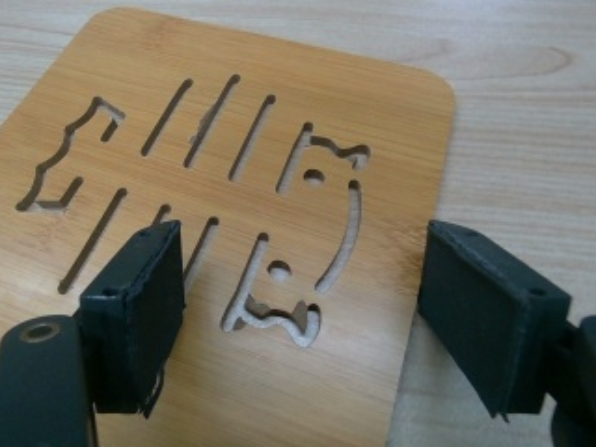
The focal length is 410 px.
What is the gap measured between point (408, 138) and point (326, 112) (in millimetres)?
28

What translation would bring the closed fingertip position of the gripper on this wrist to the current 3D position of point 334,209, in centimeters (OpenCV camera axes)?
(1.0, -1.1, 0.7)

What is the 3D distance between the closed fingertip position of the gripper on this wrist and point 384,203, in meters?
0.029

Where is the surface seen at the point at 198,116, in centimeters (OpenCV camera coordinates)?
(-3.4, -3.6, 13.5)

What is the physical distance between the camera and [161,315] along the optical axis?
75mm

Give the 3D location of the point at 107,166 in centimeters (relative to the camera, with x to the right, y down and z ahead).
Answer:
(-6.1, -1.8, 12.5)

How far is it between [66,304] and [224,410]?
0.051 meters

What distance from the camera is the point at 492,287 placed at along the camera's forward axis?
2.77 inches

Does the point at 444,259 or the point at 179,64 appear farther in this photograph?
the point at 179,64

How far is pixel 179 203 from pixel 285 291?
42 millimetres

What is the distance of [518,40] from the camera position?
15.5cm

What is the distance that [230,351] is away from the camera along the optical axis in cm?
10.1

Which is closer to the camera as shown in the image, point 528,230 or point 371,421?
point 371,421

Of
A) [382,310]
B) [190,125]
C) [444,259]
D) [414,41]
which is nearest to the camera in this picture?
[444,259]

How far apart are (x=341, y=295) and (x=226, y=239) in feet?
0.117

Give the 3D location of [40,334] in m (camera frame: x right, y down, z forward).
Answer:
(-0.041, 0.018, 0.061)

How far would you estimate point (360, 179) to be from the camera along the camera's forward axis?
0.407 feet

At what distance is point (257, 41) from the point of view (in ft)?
0.497

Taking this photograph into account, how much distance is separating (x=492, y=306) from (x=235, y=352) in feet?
0.198

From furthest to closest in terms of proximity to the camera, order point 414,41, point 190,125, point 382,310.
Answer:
point 414,41 > point 190,125 > point 382,310

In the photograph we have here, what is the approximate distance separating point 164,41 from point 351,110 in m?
0.076

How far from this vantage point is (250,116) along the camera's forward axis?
5.32 inches

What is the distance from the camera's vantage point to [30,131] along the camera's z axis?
0.128m

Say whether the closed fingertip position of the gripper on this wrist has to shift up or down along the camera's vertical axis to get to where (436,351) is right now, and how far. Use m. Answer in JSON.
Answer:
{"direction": "down", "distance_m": 0.025}

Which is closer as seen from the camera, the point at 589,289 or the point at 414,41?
the point at 589,289

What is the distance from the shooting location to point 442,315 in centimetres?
8.5

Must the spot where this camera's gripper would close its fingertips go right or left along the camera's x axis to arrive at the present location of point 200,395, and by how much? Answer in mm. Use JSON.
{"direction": "left", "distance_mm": 24}
